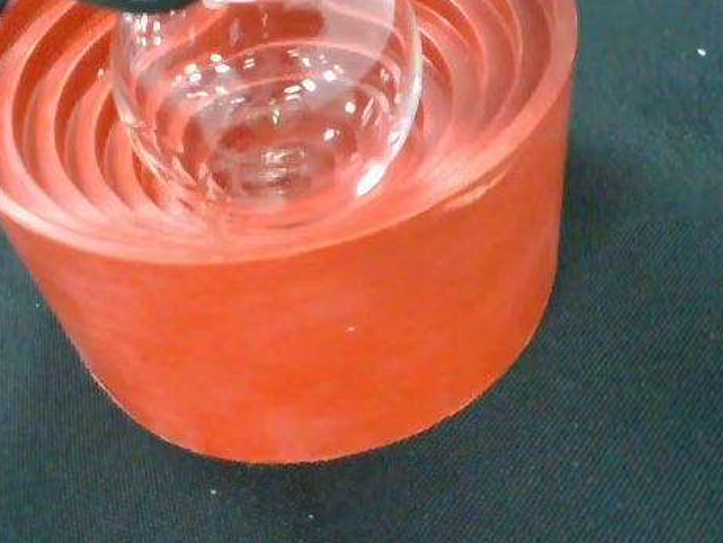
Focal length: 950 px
Question: I'd like the distance from the camera to point 82,495. Roughly is fine.
Answer: 15 cm

Question: camera to the red ribbed stand at 276,325 distance pls
Roughly is fine.
Answer: 13 cm

Question: I want to know how far point 400,371 is from the camera. Roughly is fine.
Answer: 14 cm

Question: quick q: point 624,98 farther from cam than point 290,457?
Answer: yes

Question: Depth reading at point 435,251? Roughly is fine.
Answer: 13 cm

Question: What's the distance from my viewpoint to point 259,66? Roughly is fine.
Answer: 14 cm

Question: Depth estimate for point 61,281, please. Roughly is fine.
Answer: 13 cm

Question: Find the distance between point 290,457 and the red ribbed stand at 276,325. Roughly is fine.
Answer: 3 cm

